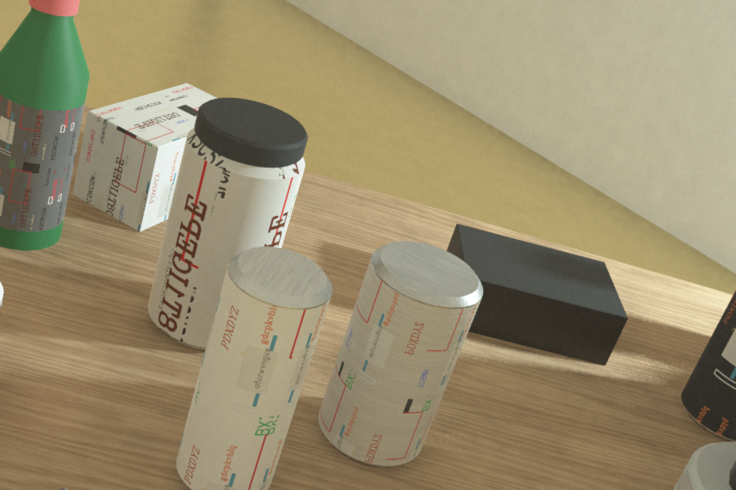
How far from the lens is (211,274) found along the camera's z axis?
0.649 metres

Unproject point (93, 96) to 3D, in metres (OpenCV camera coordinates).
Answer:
(-0.757, -0.408, 2.946)

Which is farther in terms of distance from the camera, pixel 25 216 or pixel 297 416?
pixel 25 216

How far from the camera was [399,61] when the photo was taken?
394.6 cm

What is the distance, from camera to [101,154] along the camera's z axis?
78.1 cm

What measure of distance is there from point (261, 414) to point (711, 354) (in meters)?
0.377

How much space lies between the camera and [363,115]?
3.424 meters

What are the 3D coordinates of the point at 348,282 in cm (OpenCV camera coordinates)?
(-1.5, 2.8, 81.3)

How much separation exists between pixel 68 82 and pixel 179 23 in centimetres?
312.2

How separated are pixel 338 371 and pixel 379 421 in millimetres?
38

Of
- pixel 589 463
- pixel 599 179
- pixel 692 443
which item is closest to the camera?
pixel 589 463

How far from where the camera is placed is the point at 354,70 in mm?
3797

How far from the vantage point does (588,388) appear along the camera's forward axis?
2.554 ft

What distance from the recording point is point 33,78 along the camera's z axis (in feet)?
2.177

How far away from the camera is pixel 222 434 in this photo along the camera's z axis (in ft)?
1.775

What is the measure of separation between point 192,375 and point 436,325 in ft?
0.549

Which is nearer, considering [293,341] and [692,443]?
[293,341]
